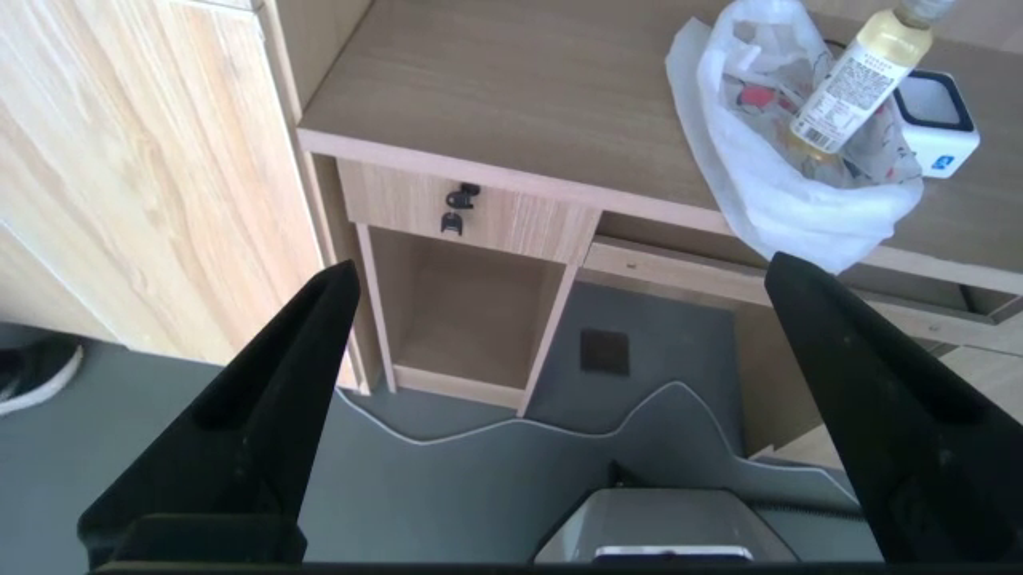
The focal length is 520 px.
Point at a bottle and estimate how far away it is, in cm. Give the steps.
Location: (889, 47)
Endpoints: (848, 48), (896, 85)
Span in pixels = √((896 - 848)² + (85 - 48)²) = 61 px
Physical span ≈ 5.9 cm
Distance from the camera = focal length × physical span / span in pixels = 520 × 5.9 / 61 = 50.3 cm
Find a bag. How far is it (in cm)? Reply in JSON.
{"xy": [819, 213], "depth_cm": 46.3}
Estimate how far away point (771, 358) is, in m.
1.108
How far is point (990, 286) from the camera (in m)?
0.549
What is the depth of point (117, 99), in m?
0.512
